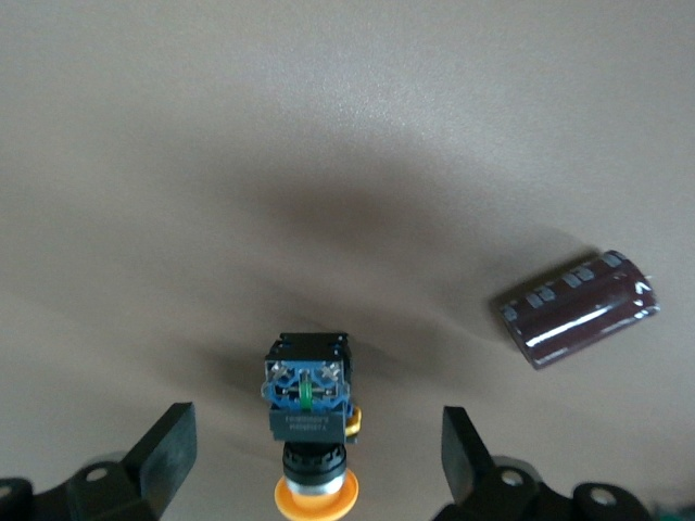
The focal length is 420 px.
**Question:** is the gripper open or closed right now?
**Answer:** It's open, with its two fingers spread apart.

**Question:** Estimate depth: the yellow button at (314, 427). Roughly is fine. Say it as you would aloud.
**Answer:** Eighteen centimetres

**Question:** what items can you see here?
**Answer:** A push-button switch, a cylindrical capacitor and two black gripper fingers over a plain pale surface.

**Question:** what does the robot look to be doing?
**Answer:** Probably picking up or placing electrical parts

